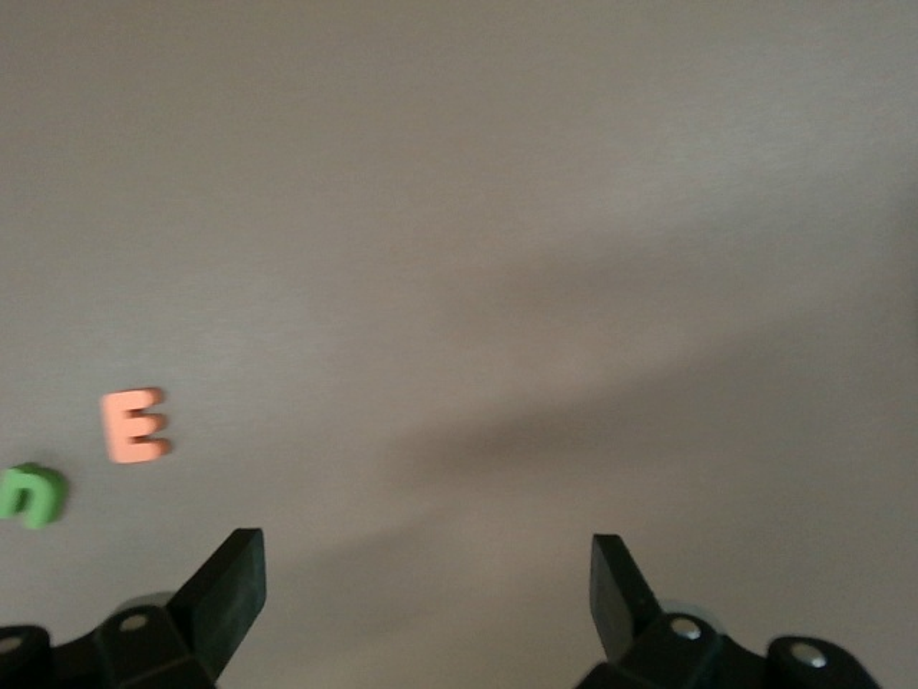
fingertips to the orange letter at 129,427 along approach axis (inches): 3
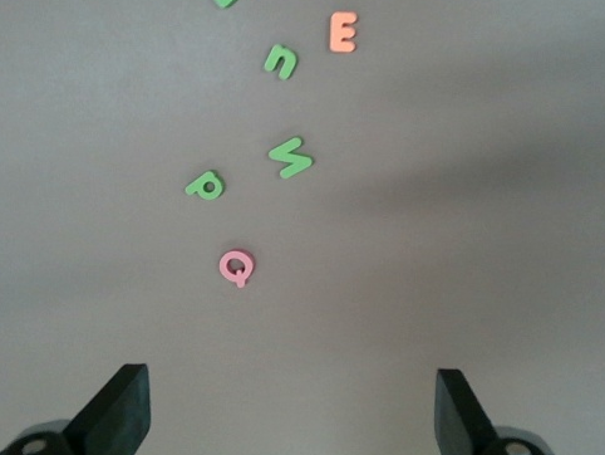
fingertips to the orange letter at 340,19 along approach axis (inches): 10
